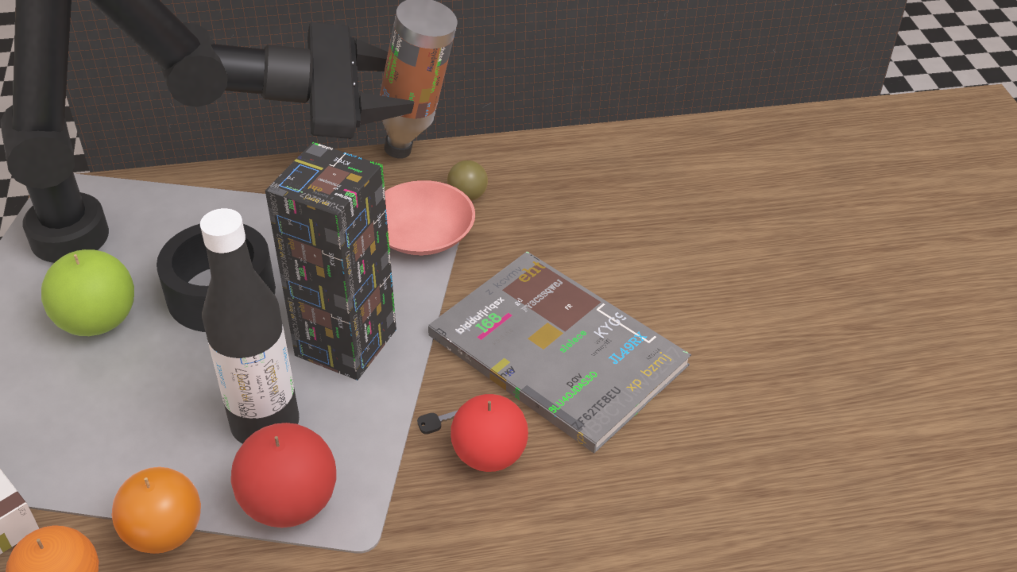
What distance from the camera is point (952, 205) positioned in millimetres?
1228

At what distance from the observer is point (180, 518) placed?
885 mm

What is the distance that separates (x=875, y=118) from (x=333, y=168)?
0.696 metres

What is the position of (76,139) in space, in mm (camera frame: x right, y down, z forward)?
(-922, -313, 2472)

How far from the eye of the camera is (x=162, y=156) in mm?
1583

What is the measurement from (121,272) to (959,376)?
2.527ft

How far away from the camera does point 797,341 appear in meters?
1.087

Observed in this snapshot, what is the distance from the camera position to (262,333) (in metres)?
0.899

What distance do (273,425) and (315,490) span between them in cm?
6.5

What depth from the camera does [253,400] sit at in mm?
944

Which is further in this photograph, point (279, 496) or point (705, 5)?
point (705, 5)

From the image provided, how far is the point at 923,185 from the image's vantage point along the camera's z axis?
4.103 feet

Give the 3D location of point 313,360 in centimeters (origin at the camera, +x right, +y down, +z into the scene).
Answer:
(-17.7, 6.8, 105.2)

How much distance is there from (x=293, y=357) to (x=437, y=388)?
13.7cm

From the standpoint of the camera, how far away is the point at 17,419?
1008 millimetres

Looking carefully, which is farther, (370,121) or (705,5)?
(705,5)

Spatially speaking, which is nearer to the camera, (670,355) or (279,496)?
(279,496)
